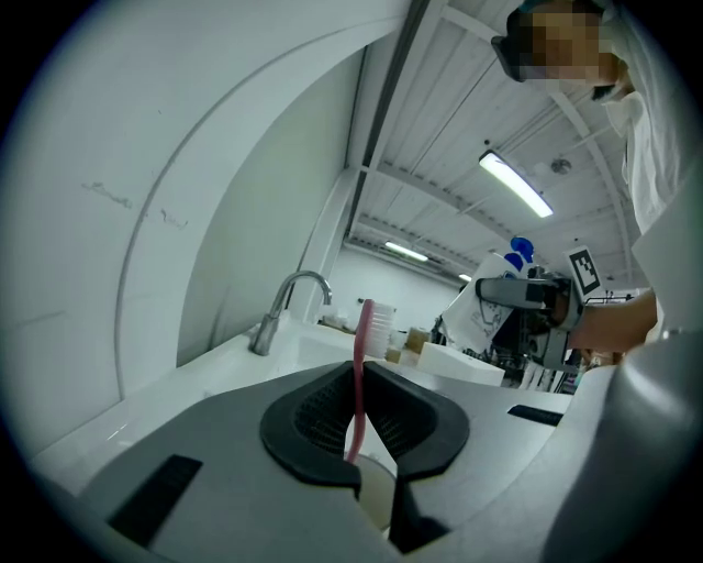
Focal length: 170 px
Tell me the distance from the viewpoint to the spot at pixel <472, 181>. In centimeters, please. Round it. Reply in plain English. -> Its depth is about 178cm.
distance camera the spot at pixel <444, 370>
In centimeters, please. Round it. Reply in plain English. -> I'd say 261cm.
How far away from the viewer does the spot at pixel <497, 225> sit? In centimeters, please. Round it. Reply in plain English. -> The camera is 230cm from the spot at pixel <497, 225>.
distance the spot at pixel <392, 205> and the spot at pixel <320, 251>
In centimeters, please. Round it. Reply in plain English. -> roughly 198cm
I'd like to know the distance between the spot at pixel <497, 225> and the spot at pixel <472, 181>. In centimeters, please. Round it. Reply in plain English. -> I get 110cm.
Depth to the spot at pixel <392, 205>, please. In centimeters, please. Round it. Reply in plain English. -> About 298cm from the camera.
